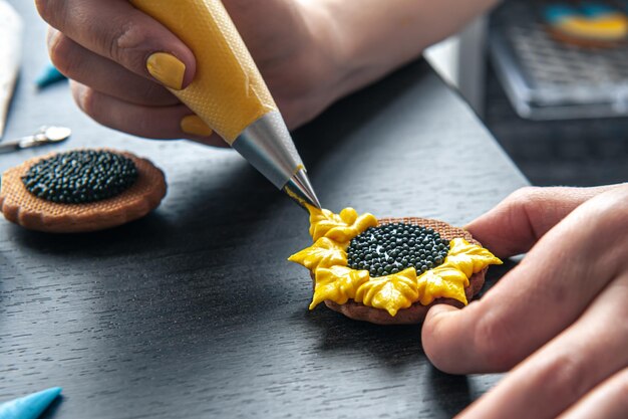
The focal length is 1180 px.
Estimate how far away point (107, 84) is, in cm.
41.5
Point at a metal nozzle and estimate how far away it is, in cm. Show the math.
Location: (276, 157)
Endpoints: (251, 124), (316, 207)
Span in the image = √((316 − 251)² + (207 − 124)²) = 105 px
Real span ≈ 3.2 cm
Distance from the camera = focal length × real span / span in the image = 1180 × 3.2 / 105 = 36.0 cm
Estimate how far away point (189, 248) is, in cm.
36.7
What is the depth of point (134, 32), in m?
0.357
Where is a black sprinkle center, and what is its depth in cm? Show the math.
Location: (80, 177)
Endpoints: (22, 181), (136, 172)
Span in the image = √((136 − 22)² + (181 − 172)²) = 114 px
Real span ≈ 3.8 cm
Distance from the camera = focal length × real span / span in the image = 1180 × 3.8 / 114 = 39.3 cm
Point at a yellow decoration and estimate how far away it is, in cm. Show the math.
Location: (380, 286)
Endpoints: (290, 256), (501, 262)
Span in the image = √((501 − 290)² + (262 − 256)²) = 211 px
Real span ≈ 5.9 cm
Distance from the camera = focal length × real span / span in the image = 1180 × 5.9 / 211 = 33.0 cm
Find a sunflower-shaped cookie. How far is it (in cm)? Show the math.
Location: (391, 265)
Endpoints: (289, 259), (500, 263)
Span in the image = √((500 − 289)² + (263 − 259)²) = 211 px
Real span ≈ 6.0 cm
Distance from the camera = focal length × real span / span in the image = 1180 × 6.0 / 211 = 33.6 cm
